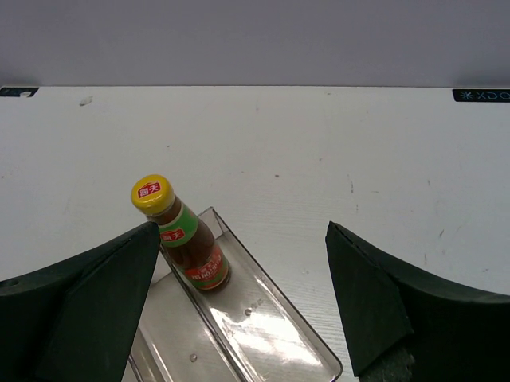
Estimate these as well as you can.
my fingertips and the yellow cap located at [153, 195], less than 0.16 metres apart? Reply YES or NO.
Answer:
YES.
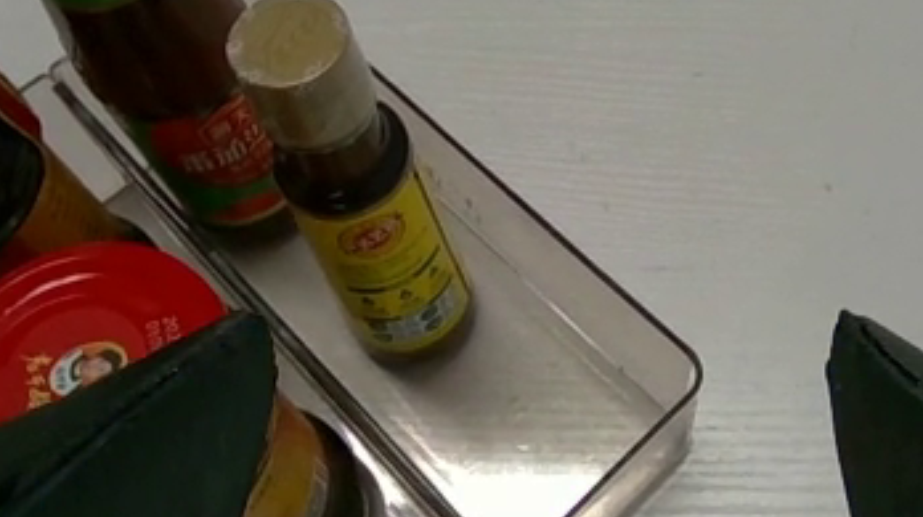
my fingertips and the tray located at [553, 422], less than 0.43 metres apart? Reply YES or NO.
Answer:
YES.
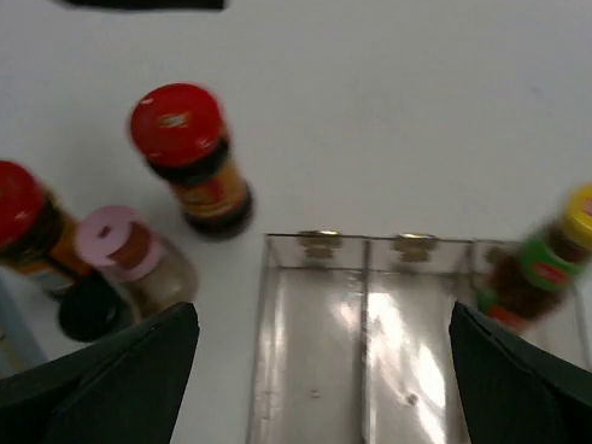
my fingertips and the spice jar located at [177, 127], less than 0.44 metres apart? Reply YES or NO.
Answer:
YES.
